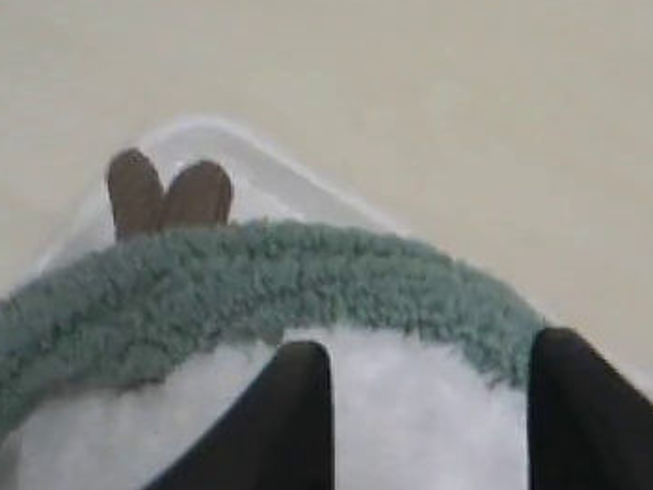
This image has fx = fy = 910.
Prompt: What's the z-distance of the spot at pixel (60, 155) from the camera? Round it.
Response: 37 centimetres

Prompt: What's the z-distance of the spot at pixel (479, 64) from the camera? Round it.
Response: 40 centimetres

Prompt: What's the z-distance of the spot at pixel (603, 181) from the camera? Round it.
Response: 39 centimetres

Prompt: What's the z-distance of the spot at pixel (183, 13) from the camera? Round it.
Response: 39 centimetres

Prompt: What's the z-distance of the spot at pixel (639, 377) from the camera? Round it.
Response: 37 centimetres

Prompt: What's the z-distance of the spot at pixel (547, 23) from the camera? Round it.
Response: 41 centimetres

